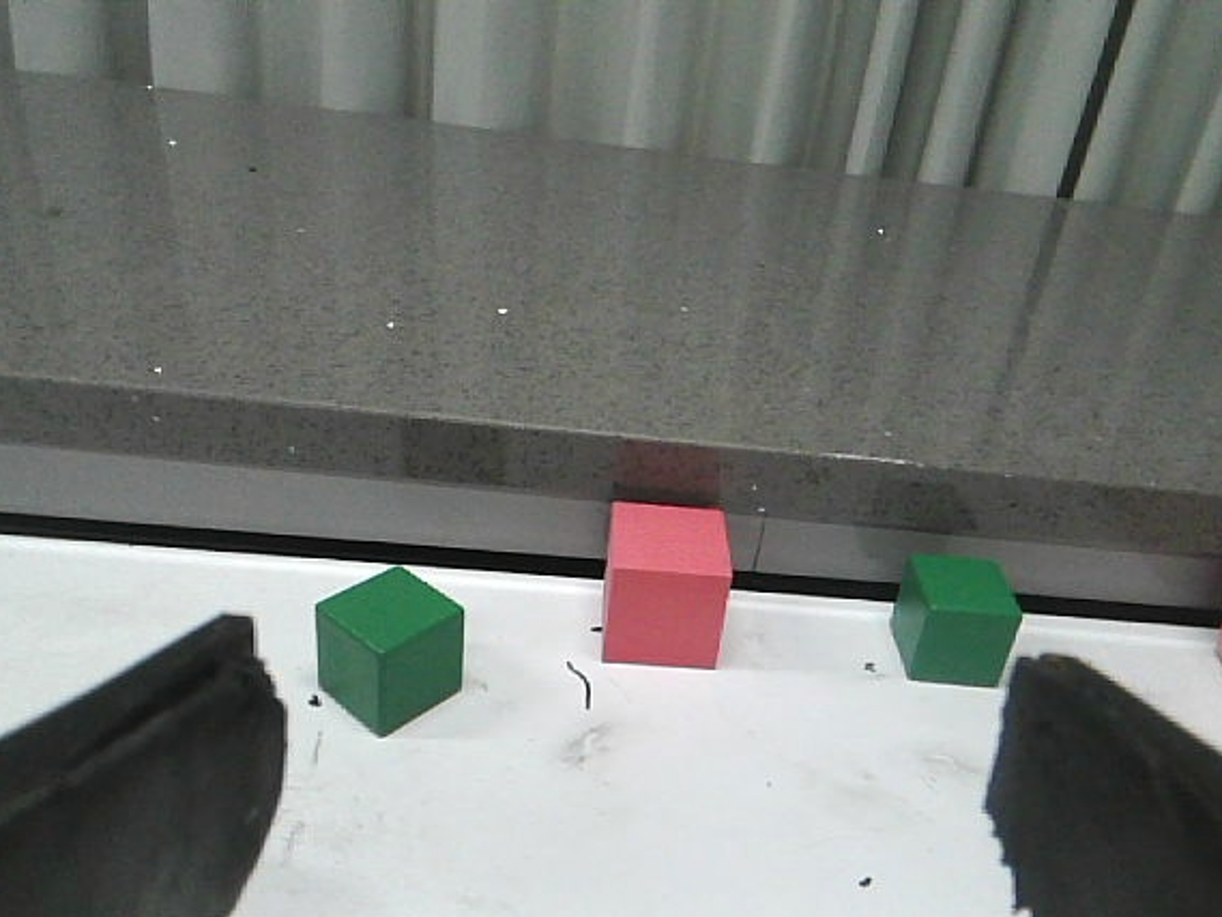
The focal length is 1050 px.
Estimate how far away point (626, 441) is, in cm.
55.5
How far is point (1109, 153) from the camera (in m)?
1.13
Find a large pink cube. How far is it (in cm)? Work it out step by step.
Pixel: (668, 578)
Endpoints: (662, 665), (673, 508)
Size in pixels = sqrt((673 - 662)^2 + (665 - 508)^2) = 157 px
Actual size: about 8.1 cm
Distance from the camera = focal length * actual size / size in pixels = 1050 * 8.1 / 157 = 54.2 cm
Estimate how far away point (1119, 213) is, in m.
1.11
